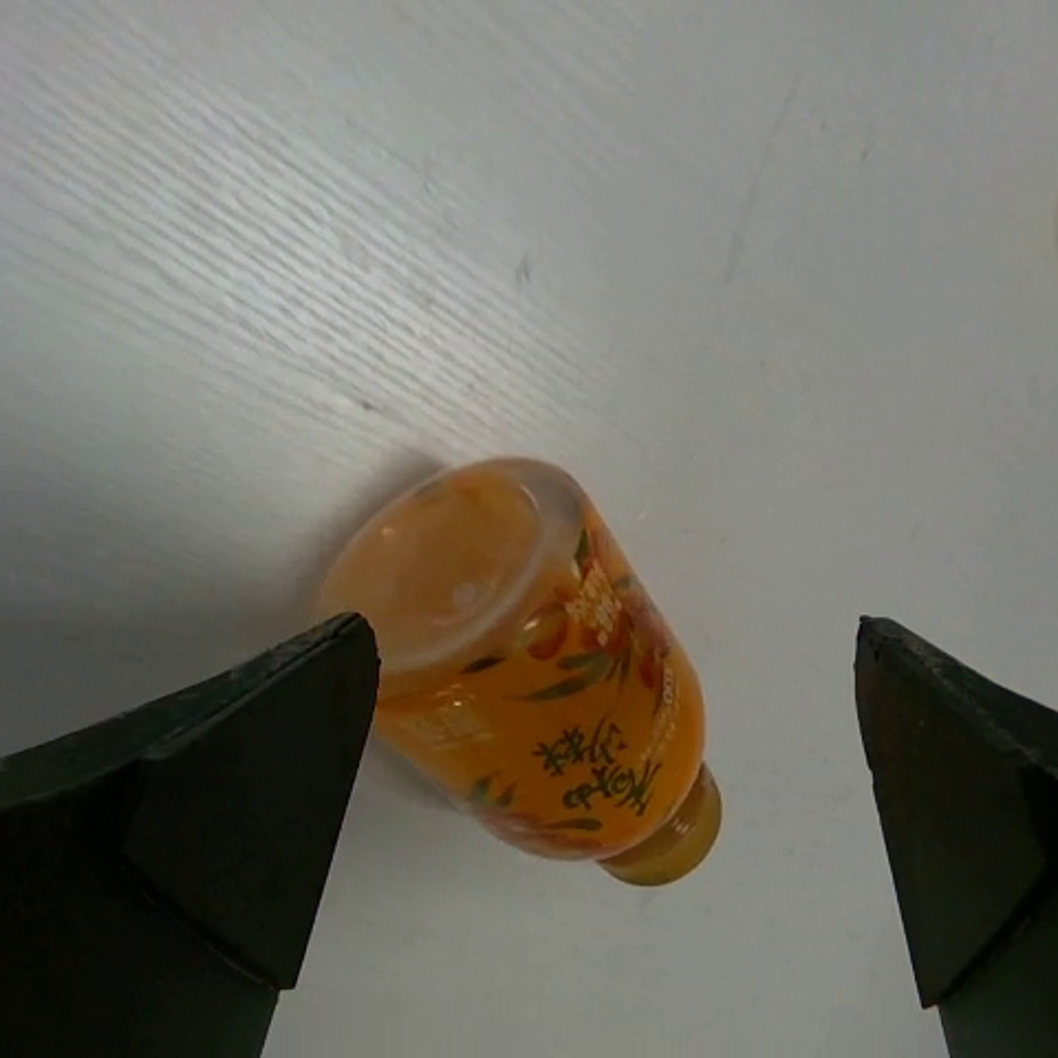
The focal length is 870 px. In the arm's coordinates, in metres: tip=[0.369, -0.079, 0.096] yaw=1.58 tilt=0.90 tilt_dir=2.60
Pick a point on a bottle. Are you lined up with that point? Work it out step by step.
Bottle: pixel (538, 688)
Spot straight below the gripper: (583, 622)
Error right in the image ≈ -0.009 m
Error up in the image ≈ -0.011 m
Image right, in the arm's axes = (cos(yaw), sin(yaw)) = (cos(1.58), sin(1.58)) = (-0.009, 1.000)
Image up, in the arm's axes = (-sin(yaw), cos(yaw)) = (-1.000, -0.009)
Move = error right × image right + error up × image up = -0.009 × (-0.009, 1.000) + (-0.011) × (-1.000, -0.009) = (0.011, -0.009) m
New position = tip + move = (0.369, -0.079) + (0.011, -0.009) = (0.380, -0.088) m
Length of the move = √(0.011² + (-0.009)²) = 0.014 m
Lined up (within 0.02 m)? 0.014 < 0.02, so yes
